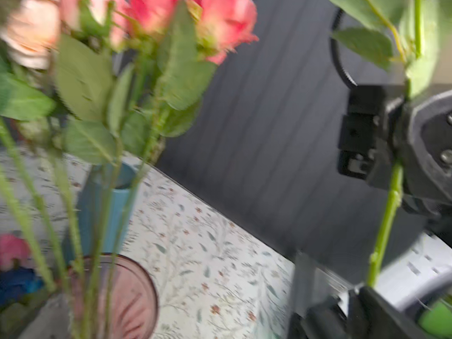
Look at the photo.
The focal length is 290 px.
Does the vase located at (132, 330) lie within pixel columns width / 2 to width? no
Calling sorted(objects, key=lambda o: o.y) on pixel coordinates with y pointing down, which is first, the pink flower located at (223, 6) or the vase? the pink flower
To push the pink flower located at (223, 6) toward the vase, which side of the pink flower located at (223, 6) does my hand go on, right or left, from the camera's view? right
